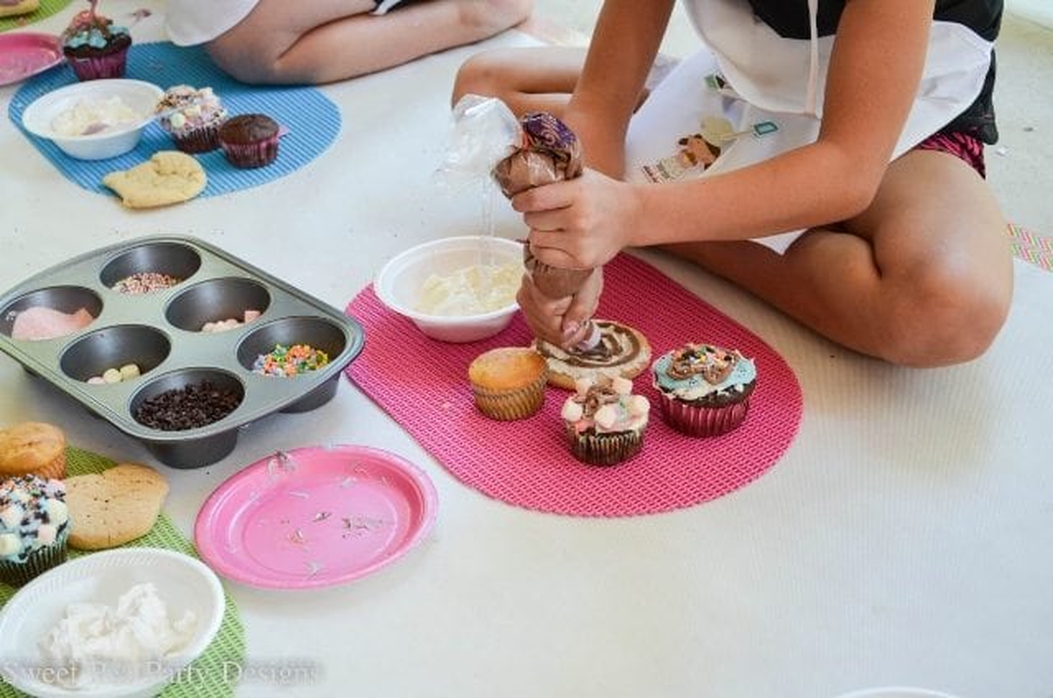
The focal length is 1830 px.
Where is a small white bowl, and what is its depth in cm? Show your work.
Position in the image: (446, 262)
Endpoints: (374, 290), (522, 260)
Size in the image = sqrt((522 - 374)^2 + (290 - 260)^2) = 151 px
Physical size: about 13.2 cm
Distance from the camera = focal length * physical size / size in the image = 1830 * 13.2 / 151 = 160.0 cm
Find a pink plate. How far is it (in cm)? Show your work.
Position in the image: (315, 517)
Endpoints: (194, 539), (435, 494)
Size in the image = sqrt((435 - 194)^2 + (539 - 494)^2) = 245 px
Physical size: about 18.4 cm
Distance from the camera = focal length * physical size / size in the image = 1830 * 18.4 / 245 = 137.4 cm
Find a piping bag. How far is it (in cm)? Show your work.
Position in the image: (519, 173)
Endpoints: (479, 97), (598, 344)
Size in the image = sqrt((598 - 479)^2 + (344 - 97)^2) = 274 px
Physical size: about 19.1 cm
Distance from the camera = focal length * physical size / size in the image = 1830 * 19.1 / 274 = 127.6 cm
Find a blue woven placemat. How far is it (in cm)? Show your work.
Position in the image: (236, 97)
Endpoints: (9, 111), (338, 124)
Size in the image = sqrt((338 - 9)^2 + (124 - 111)^2) = 329 px
Physical size: about 36.1 cm
Distance from the camera = focal length * physical size / size in the image = 1830 * 36.1 / 329 = 200.8 cm
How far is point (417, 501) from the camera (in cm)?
138.5
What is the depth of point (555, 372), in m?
1.493
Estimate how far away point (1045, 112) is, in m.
2.074
